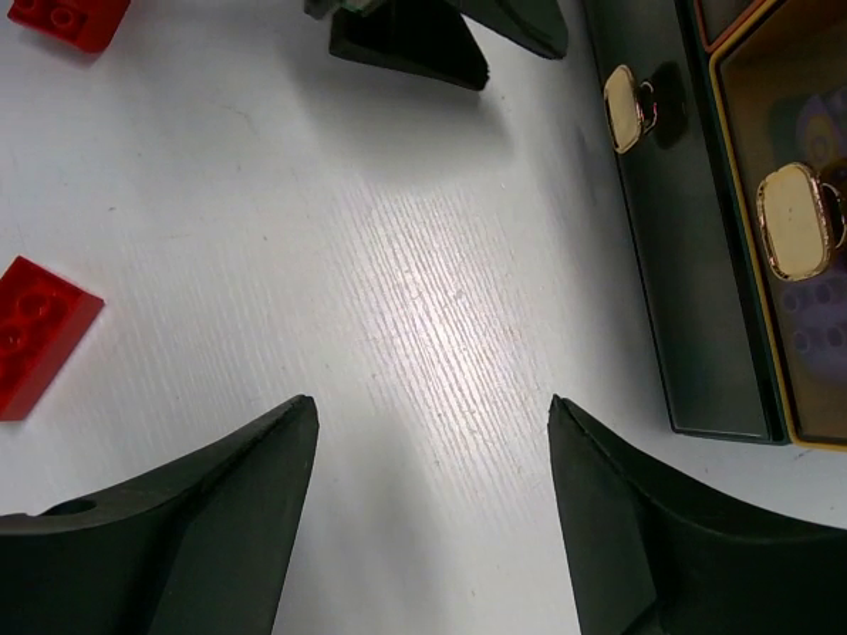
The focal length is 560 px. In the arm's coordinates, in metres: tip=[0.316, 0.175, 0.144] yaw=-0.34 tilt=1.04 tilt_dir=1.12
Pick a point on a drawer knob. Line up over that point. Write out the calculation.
Drawer knob: at (803, 226)
Spot straight below the gripper: (391, 419)
Gap right in the picture ≈ 0.122 m
Gap up in the picture ≈ 0.062 m
Picture right, in the arm's axes = (cos(yaw), sin(yaw)) = (cos(-0.34), sin(-0.34)) = (0.943, -0.333)
Picture up, in the arm's axes = (-sin(yaw), cos(yaw)) = (0.333, 0.943)
Move = gap right × picture right + gap up × picture up = 0.122 × (0.943, -0.333) + 0.062 × (0.333, 0.943) = (0.136, 0.018) m
New position = tip + move = (0.316, 0.175) + (0.136, 0.018) = (0.452, 0.193) m
Length of the move = √(0.136² + 0.018²) = 0.137 m
Lined up before the move (within 0.02 m)? 0.137 ≥ 0.02, so no
